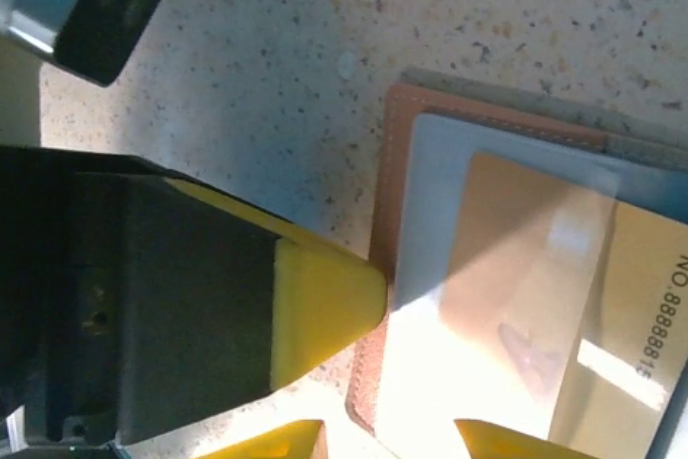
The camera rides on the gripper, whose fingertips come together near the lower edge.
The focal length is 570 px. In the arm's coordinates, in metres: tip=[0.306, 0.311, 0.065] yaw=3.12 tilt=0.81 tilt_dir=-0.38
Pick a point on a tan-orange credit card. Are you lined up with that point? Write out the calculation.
Tan-orange credit card: at (640, 318)
Spot straight below the gripper: (535, 361)
Error right in the picture ≈ 0.022 m
Error up in the picture ≈ 0.015 m
Picture right, in the arm's axes = (cos(yaw), sin(yaw)) = (cos(3.12), sin(3.12)) = (-1.000, 0.022)
Picture up, in the arm's axes = (-sin(yaw), cos(yaw)) = (-0.022, -1.000)
Move = error right · picture right + error up · picture up = 0.022 · (-1.000, 0.022) + 0.015 · (-0.022, -1.000) = (-0.022, -0.015) m
Target = tip + move = (0.306, 0.311) + (-0.022, -0.015) = (0.284, 0.296) m
Length of the move = √((-0.022)² + (-0.015)²) = 0.027 m
Lined up (within 0.02 m)? 0.027 ≥ 0.02, so no
